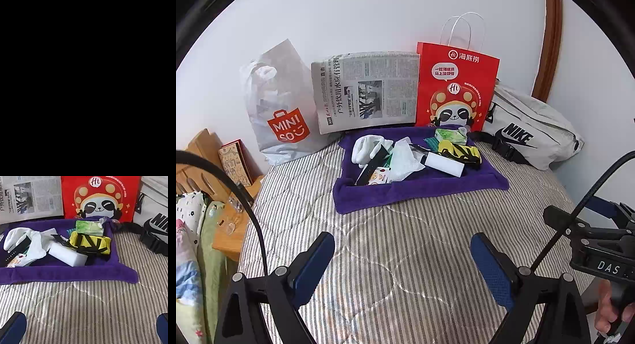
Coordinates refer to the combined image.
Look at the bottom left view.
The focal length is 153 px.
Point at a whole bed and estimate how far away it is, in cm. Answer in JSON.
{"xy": [88, 312], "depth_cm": 30.1}
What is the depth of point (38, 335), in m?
0.264
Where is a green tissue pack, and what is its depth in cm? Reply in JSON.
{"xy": [88, 227], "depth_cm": 40.2}
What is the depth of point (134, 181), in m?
0.378
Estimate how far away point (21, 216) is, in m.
0.446
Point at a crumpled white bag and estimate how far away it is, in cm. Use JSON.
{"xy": [36, 249], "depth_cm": 37.0}
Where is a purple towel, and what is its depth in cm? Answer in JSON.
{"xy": [64, 274], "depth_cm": 33.6}
